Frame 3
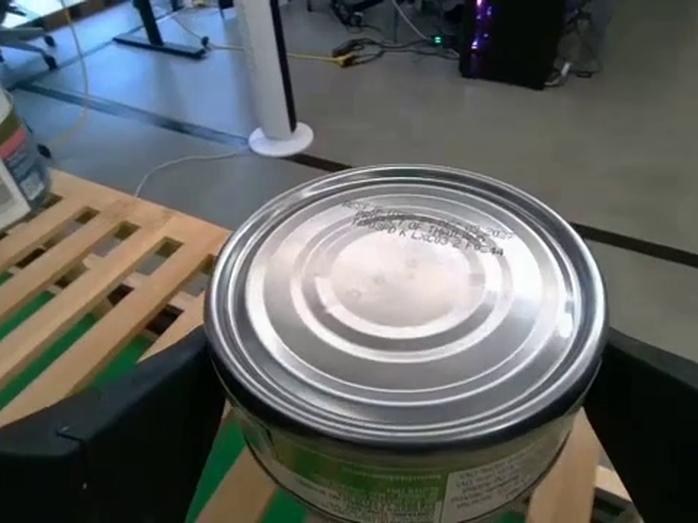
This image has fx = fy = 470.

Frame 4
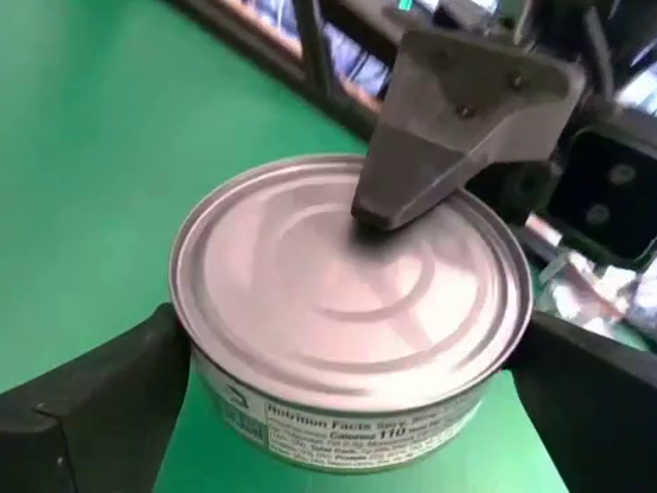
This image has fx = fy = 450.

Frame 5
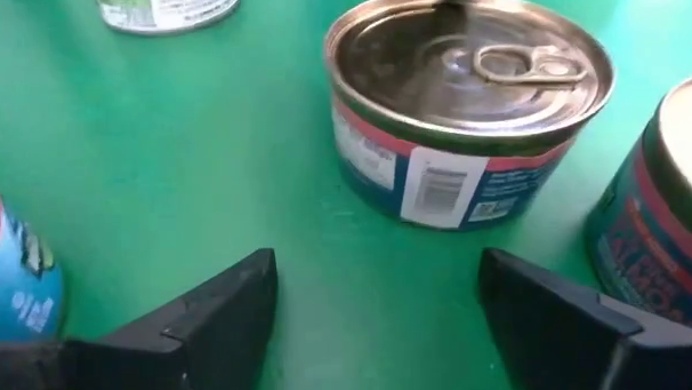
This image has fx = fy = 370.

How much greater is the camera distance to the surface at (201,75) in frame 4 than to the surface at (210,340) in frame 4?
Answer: 28 cm
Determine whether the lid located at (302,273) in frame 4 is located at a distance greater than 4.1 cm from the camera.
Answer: yes
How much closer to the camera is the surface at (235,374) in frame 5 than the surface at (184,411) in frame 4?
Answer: 8 cm
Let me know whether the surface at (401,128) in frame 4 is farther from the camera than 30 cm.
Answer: no
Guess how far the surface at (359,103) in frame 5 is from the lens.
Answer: 10 cm
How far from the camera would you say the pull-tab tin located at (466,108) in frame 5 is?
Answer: 10 cm
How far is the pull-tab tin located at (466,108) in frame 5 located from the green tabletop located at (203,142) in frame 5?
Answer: 10 cm
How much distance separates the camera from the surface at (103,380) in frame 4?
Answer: 7 cm
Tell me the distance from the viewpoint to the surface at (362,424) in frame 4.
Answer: 8 cm
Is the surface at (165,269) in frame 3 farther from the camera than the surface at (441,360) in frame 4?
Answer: yes
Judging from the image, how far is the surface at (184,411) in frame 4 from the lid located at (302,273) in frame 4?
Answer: 9 cm
